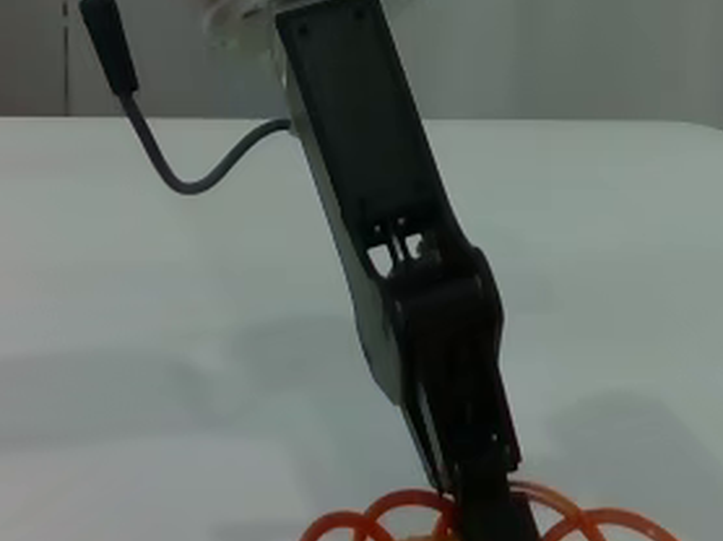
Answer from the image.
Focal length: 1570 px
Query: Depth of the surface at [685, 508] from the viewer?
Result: Looks like 54.4 centimetres.
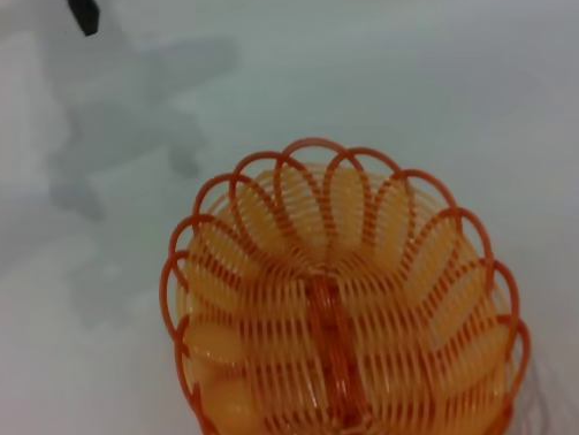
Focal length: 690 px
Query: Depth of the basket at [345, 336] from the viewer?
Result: Looks like 30.0 centimetres.
